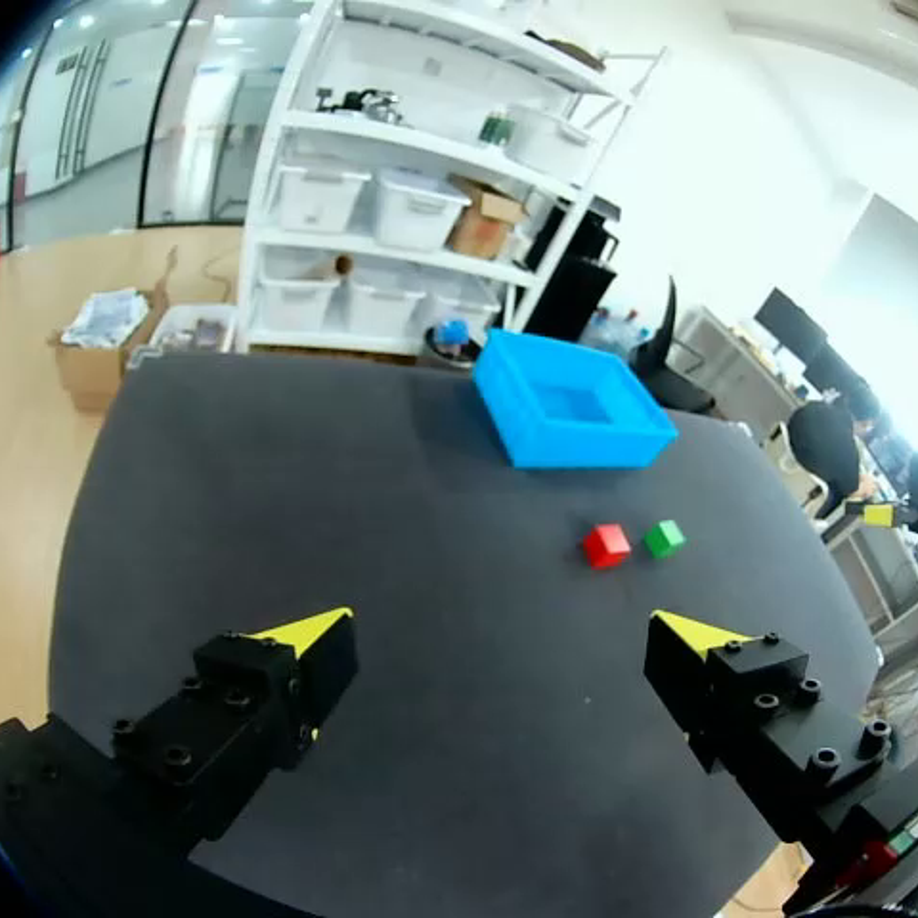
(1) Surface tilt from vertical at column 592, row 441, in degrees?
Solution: 2
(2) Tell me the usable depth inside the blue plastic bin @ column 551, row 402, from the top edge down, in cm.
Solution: 7
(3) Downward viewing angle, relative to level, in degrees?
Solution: 43
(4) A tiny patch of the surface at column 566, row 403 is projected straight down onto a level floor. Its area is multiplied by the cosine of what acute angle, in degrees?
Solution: 2
